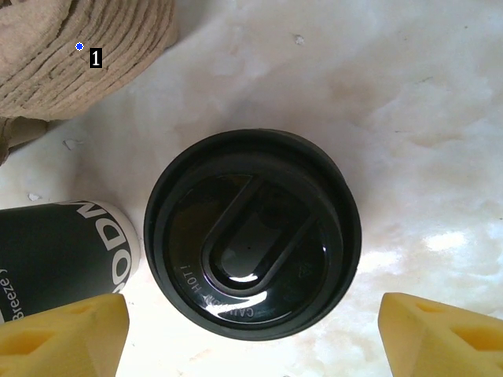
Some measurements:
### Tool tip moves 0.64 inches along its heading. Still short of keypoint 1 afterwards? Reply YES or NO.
YES

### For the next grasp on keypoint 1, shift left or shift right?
left

